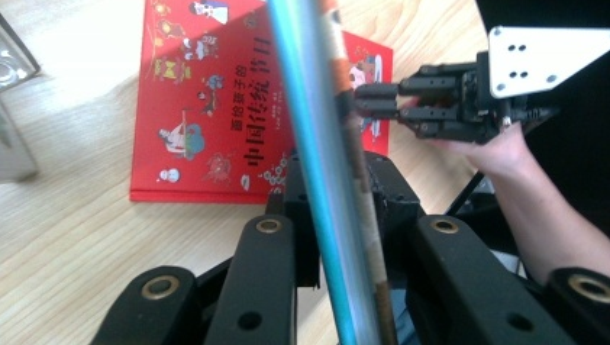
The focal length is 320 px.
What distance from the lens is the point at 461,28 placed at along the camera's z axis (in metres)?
0.430

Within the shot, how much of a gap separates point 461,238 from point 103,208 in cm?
23.4

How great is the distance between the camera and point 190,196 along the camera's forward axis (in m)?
0.242

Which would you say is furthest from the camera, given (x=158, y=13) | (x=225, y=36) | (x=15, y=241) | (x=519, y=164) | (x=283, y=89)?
(x=519, y=164)

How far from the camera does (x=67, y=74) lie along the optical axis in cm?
21.1

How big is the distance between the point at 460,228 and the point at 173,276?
0.064 metres

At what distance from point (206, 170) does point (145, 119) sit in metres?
0.056

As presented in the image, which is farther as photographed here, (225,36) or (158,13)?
(225,36)

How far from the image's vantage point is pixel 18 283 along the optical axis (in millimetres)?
199

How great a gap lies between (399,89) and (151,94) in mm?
214

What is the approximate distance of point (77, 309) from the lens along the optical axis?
0.705 ft

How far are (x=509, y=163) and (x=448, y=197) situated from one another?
116mm

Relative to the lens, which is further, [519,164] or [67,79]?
[519,164]

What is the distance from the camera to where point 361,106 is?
29.4cm

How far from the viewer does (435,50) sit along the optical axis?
0.403 metres

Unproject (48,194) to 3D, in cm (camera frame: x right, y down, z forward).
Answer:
(-16.9, 1.5, 20.6)

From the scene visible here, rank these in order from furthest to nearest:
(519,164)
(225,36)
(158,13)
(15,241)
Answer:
(519,164) > (225,36) > (158,13) > (15,241)

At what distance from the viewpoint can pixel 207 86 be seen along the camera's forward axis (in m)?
0.248

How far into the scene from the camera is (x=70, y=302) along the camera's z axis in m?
0.213

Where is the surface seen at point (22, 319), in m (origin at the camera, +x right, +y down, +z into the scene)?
(-0.181, 0.094, 0.201)

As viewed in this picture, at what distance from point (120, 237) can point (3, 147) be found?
89 millimetres

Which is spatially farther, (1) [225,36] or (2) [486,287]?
(1) [225,36]

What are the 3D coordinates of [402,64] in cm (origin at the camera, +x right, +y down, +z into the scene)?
(11.5, -12.8, 37.2)
